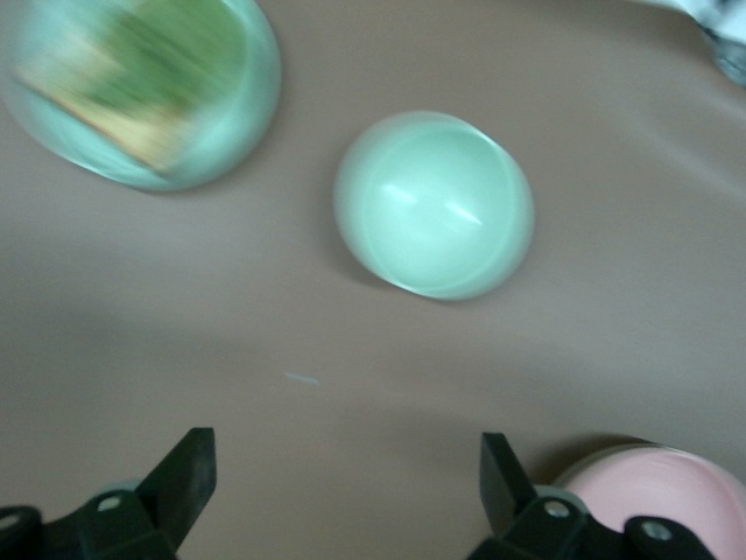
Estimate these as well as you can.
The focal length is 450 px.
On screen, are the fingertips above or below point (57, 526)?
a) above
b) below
a
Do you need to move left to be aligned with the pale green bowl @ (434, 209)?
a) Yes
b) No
b
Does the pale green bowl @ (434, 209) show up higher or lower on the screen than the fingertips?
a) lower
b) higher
b
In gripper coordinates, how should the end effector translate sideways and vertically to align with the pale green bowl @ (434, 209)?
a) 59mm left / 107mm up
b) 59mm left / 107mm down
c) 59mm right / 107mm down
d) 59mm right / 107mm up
d
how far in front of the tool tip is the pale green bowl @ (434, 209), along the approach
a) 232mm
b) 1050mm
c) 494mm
a
